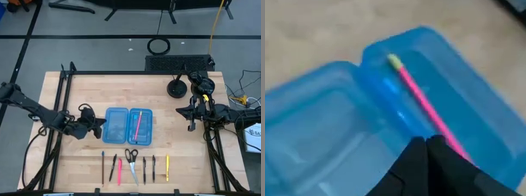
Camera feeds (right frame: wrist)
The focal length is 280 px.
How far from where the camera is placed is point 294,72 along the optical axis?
30.0cm

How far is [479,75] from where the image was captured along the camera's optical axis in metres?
0.43

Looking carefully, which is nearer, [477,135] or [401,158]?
[401,158]

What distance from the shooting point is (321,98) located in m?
0.29

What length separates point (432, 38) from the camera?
1.410 ft

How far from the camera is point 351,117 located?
296 mm

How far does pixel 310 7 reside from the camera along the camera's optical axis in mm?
363

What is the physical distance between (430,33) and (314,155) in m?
0.27

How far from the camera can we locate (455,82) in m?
0.39

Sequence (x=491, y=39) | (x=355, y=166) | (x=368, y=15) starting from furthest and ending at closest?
(x=491, y=39) → (x=368, y=15) → (x=355, y=166)

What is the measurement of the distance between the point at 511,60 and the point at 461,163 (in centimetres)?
45.3

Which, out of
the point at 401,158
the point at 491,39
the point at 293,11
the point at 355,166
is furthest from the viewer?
the point at 491,39

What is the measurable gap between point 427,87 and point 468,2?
27.1 cm

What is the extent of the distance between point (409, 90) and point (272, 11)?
193 millimetres

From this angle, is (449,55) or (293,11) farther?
(449,55)

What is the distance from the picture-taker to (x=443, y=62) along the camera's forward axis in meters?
0.41

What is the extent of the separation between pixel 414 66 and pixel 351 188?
0.19m

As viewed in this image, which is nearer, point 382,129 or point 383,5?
point 382,129

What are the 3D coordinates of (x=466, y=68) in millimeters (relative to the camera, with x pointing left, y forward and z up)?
(-108, 423, 45)

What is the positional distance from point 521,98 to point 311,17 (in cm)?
33.2

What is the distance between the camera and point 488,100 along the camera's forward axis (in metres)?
0.40

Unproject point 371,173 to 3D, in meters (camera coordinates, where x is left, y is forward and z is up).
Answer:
(0.023, 0.270, -0.073)

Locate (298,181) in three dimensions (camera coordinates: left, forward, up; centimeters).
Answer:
(8.4, 24.1, -7.2)
